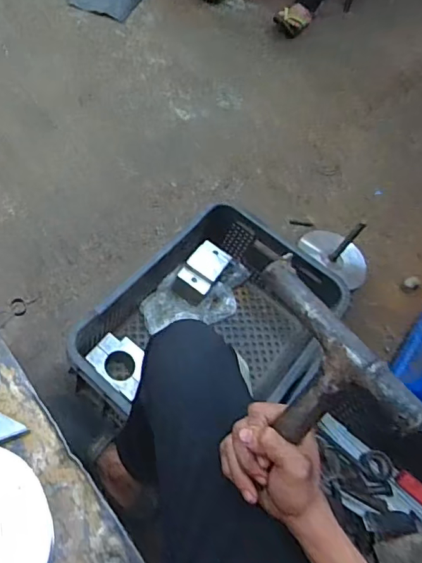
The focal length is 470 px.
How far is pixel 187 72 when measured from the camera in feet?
5.037

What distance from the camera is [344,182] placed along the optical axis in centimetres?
146.4

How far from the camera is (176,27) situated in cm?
163.5

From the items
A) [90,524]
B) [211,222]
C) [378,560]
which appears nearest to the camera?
[90,524]

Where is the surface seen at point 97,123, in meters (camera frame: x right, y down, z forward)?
(-0.343, -0.474, 1.321)

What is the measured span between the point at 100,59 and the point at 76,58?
8.2 cm

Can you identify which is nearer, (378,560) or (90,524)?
(90,524)

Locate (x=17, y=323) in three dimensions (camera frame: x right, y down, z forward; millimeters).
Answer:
(-432, 90, 998)

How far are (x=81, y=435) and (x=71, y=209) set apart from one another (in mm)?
581

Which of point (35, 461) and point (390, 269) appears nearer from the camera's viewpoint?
point (35, 461)

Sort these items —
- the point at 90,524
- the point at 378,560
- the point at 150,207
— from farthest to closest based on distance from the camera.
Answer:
the point at 150,207 > the point at 378,560 > the point at 90,524

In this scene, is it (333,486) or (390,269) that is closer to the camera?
(333,486)

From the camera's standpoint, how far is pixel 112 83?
1431 mm

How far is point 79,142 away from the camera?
126.3 cm

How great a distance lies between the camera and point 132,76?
1470 mm

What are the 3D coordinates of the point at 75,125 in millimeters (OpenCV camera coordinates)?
(-399, -461, 1288)

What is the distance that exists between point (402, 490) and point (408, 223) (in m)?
0.644

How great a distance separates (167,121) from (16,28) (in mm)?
644

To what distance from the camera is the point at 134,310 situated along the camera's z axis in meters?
1.064

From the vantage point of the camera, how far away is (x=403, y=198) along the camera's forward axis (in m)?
1.477

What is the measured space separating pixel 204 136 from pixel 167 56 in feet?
1.299

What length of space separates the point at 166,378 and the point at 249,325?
635mm

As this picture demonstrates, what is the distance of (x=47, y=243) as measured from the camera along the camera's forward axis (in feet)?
3.631
